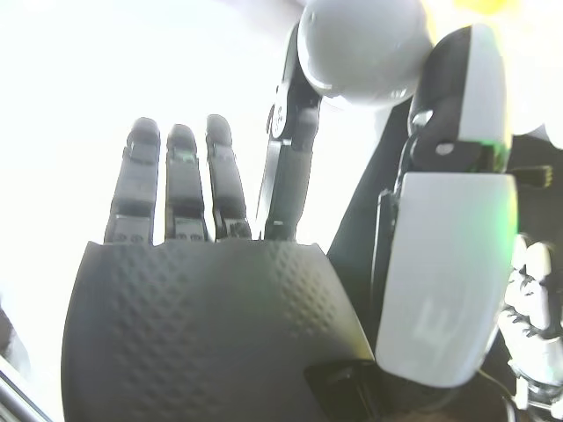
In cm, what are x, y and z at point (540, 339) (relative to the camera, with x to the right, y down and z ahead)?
(26.5, 11.6, 27.0)

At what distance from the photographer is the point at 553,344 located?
0.26 m

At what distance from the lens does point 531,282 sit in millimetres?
262

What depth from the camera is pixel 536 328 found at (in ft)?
0.89

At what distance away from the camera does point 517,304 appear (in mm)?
286

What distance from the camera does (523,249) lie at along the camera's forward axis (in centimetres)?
26.9

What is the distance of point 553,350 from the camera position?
0.869 feet

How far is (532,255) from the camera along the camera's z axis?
26.1 cm

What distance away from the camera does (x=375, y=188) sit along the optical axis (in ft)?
2.29

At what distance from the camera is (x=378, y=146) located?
0.68m
